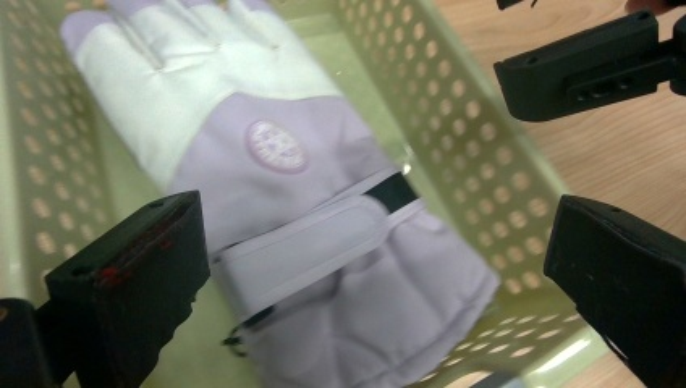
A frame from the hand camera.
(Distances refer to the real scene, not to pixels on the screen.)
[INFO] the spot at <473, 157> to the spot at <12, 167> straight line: 207 millimeters
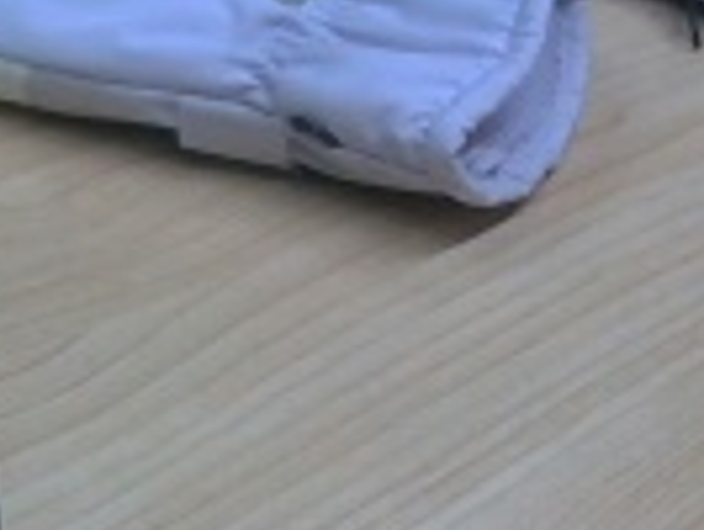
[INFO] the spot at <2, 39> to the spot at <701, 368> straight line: 174 millimeters
